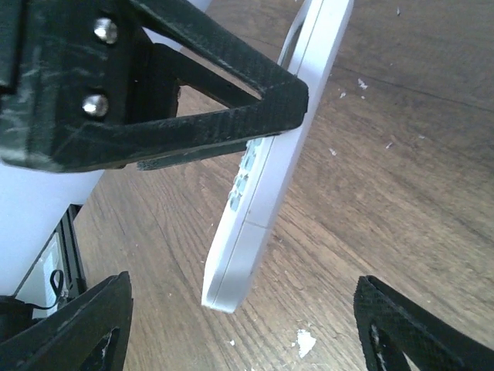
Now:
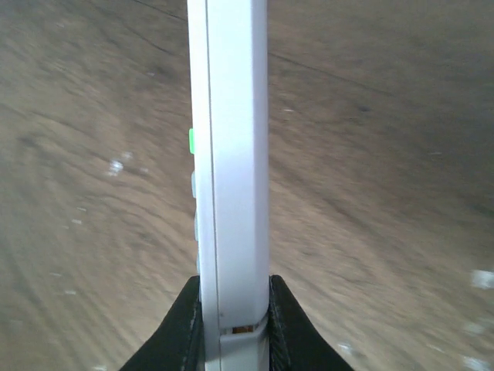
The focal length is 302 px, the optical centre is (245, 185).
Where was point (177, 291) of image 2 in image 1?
[303, 287]
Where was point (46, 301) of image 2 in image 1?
[193, 282]
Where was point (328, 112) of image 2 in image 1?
[464, 139]
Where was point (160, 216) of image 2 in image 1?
[293, 222]
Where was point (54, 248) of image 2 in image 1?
[202, 240]
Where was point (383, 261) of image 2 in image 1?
out of view
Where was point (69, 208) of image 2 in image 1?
[217, 210]
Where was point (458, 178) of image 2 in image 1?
out of view
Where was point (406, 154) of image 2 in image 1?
out of view
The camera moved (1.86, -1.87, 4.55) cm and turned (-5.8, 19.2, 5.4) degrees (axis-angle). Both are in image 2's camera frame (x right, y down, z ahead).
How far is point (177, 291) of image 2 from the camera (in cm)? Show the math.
Same point in image 1: (303, 287)
Lens distortion: small
Corrected for the turn = (303, 287) rotated by (5.8, -19.2, -5.4) degrees = (208, 252)
Parallax in y = 252 - 291 = -39 px
Pixels from centre = 252 - 185 = 67 px
Depth = (focal length × move down - pixels from centre × move ahead) / parallax = (302 × (-1.87) - 67 × 4.55) / (-39) = (-564.74 - 304.85) / (-39) = -869.59 / (-39) = 22.3 cm
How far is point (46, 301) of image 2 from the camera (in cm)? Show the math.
Same point in image 1: (193, 282)
Lens distortion: small
Corrected for the turn = (193, 282) rotated by (5.8, -19.2, -5.4) degrees = (91, 268)
Parallax in x = 91 - 46 = 45 px
Pixels from centre = 91 - 245 = -154 px
Depth = (focal length × move right - pixels from centre × move ahead) / parallax = (302 × 1.86 - (-154) × 4.55) / 45 = (561.72 - (-700.7)) / 45 = 1262.42 / 45 = 28.1 cm
